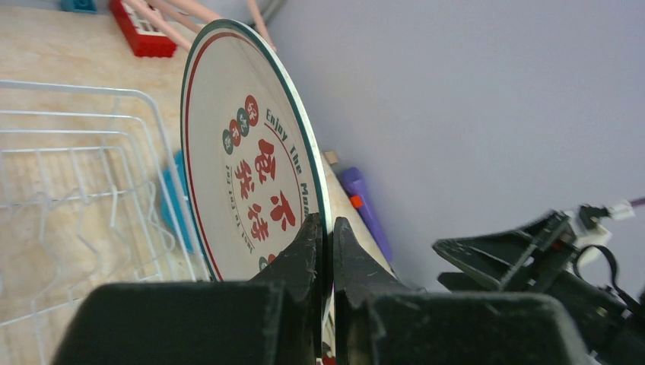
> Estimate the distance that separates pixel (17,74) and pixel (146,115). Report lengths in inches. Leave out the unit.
5.6
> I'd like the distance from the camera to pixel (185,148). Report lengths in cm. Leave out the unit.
23.9
